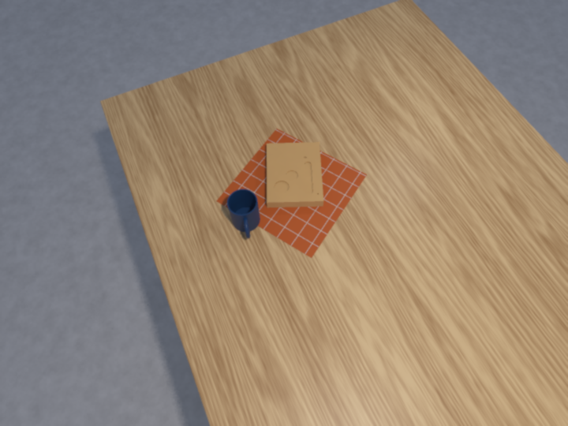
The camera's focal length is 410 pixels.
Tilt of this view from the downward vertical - 28°
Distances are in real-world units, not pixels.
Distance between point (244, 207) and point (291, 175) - 144 mm
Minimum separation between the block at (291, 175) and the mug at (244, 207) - 26 mm
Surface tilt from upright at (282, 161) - 90°
